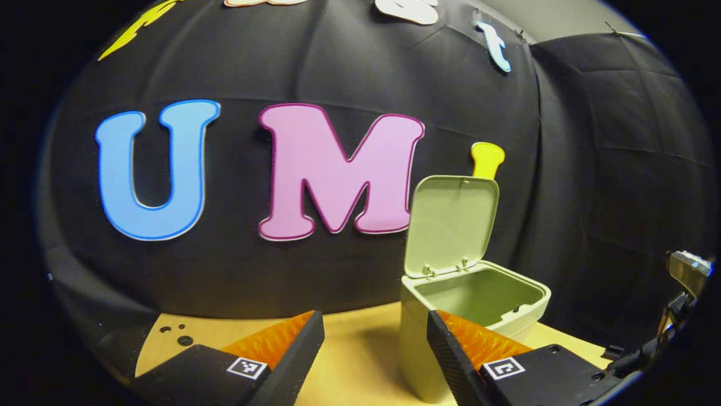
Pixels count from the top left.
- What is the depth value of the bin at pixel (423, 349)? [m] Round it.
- about 0.27 m
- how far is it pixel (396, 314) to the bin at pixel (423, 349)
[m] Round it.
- about 0.35 m
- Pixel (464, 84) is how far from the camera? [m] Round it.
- about 0.52 m
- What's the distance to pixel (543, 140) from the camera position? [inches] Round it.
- about 28 in
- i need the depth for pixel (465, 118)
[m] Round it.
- about 0.54 m
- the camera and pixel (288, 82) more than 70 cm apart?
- no
